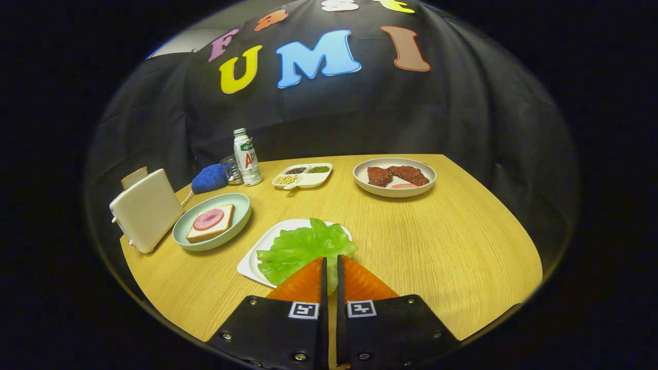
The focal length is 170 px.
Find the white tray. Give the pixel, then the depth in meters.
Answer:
(253,261), 0.196 meters

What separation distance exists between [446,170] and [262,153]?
0.767 metres

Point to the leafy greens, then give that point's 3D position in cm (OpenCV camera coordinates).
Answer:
(303, 249), at (-3.2, 6.8, 16.1)

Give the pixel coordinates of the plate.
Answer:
(181, 234)

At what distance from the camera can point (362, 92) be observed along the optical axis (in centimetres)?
50.5

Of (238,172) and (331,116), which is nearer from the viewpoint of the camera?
(238,172)

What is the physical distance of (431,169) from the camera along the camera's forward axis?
1.192 ft

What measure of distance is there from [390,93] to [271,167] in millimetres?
583

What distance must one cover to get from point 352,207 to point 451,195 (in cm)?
22.6

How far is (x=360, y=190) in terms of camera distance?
1.307 ft

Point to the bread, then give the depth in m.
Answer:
(223,223), 0.264 m

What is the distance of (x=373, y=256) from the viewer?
199 mm

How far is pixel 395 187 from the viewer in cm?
36.4

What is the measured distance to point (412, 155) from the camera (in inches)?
22.46

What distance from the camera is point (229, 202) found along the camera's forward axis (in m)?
0.377

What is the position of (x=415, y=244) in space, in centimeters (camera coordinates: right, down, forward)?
(11.5, 8.6, 20.8)

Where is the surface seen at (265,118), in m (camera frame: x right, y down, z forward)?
(-0.309, -0.373, 0.646)

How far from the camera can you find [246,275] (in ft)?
0.560

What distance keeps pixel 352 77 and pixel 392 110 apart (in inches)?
8.03

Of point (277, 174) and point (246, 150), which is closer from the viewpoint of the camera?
point (246, 150)

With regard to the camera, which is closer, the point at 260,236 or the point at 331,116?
the point at 260,236
